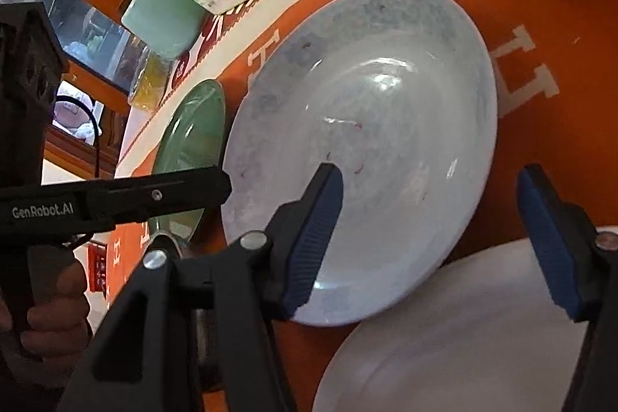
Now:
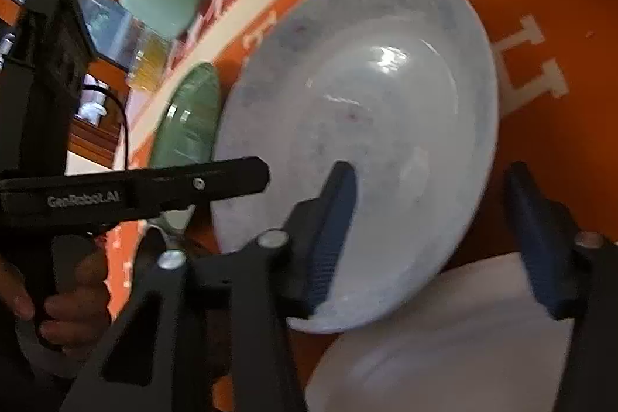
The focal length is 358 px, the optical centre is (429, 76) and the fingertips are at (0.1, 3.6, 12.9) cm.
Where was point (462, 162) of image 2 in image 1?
[463, 159]
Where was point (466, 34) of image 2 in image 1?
[465, 44]
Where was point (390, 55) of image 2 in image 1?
[394, 66]
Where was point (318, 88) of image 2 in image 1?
[324, 100]
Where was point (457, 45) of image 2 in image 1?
[457, 54]
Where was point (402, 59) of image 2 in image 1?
[406, 69]
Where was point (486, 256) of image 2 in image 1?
[484, 247]
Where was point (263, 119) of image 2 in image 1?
[270, 131]
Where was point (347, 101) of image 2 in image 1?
[354, 110]
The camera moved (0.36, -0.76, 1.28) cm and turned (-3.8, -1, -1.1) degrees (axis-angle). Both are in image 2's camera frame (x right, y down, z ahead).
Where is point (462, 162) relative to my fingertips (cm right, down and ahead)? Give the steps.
In image 1: (463, 159)
Lens distortion: small
Corrected for the turn = (463, 159) rotated by (3.8, 1, 1.1) degrees = (467, 135)
Shift in y = 135 - 162 = -27 px
Pixels from centre = 135 - 76 = 59 px
Depth = (focal length * move down - pixels from centre * move ahead) / shift = (358 * (-0.76) - 59 * 1.28) / (-27) = (-272.08 - 75.52) / (-27) = -347.6 / (-27) = 12.9 cm
Right of the camera = (x - centre x) * depth / focal length = (462 - 429) * 12.9 / 358 = 1.2 cm
Down from the camera = (y - centre y) * depth / focal length = (162 - 76) * 12.9 / 358 = 3.1 cm
Offset = (right, down, depth) - fingertips = (1.2, 3.1, 12.9) - (0.1, 3.6, 12.9) = (1.1, -0.5, 0.0) cm
Between the fingers? yes
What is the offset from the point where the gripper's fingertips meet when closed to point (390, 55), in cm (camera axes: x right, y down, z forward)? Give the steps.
In image 1: (394, 66)
Lens distortion: small
Corrected for the turn = (394, 66) rotated by (3.8, 1, 1.1) degrees = (401, 42)
Shift in y = 42 - 55 = -13 px
Pixels from centre = 42 - 76 = -34 px
Depth = (focal length * move down - pixels from centre * move ahead) / shift = (358 * (-0.76) - (-34) * 1.28) / (-13) = (-272.08 - (-43.52)) / (-13) = -228.56 / (-13) = 17.6 cm
Right of the camera = (x - centre x) * depth / focal length = (390 - 429) * 17.6 / 358 = -1.9 cm
Down from the camera = (y - centre y) * depth / focal length = (55 - 76) * 17.6 / 358 = -1.0 cm
Offset = (right, down, depth) - fingertips = (-1.9, -1.0, 17.6) - (0.1, 3.6, 12.9) = (-2.0, -4.6, 4.7) cm
Between the fingers? no
